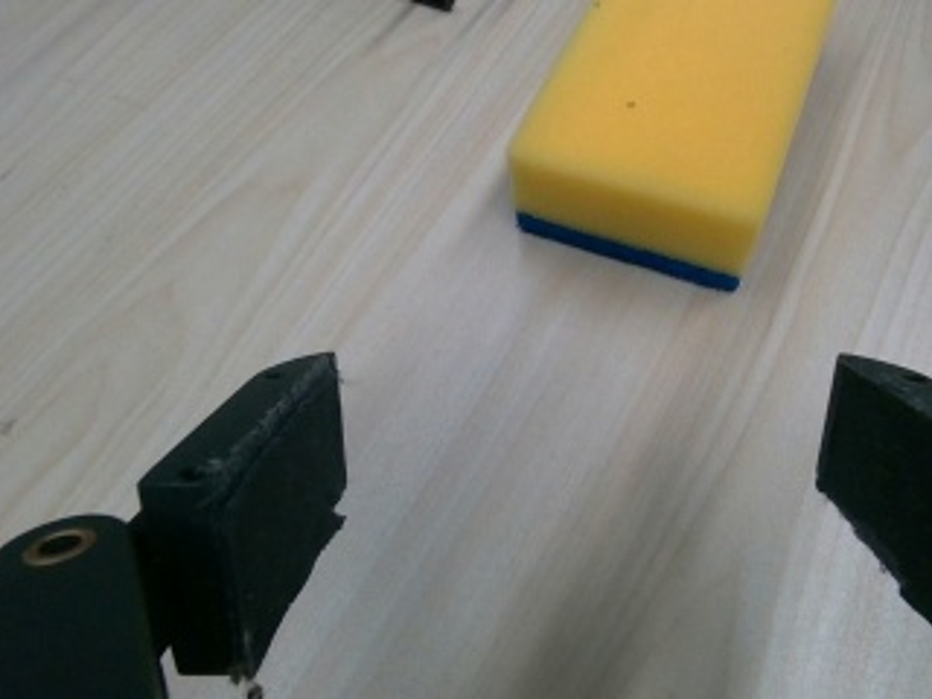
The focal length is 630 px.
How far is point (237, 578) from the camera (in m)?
0.066
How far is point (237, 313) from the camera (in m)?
0.191
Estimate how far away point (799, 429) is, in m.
0.161
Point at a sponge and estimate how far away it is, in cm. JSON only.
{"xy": [677, 123], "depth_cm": 16.4}
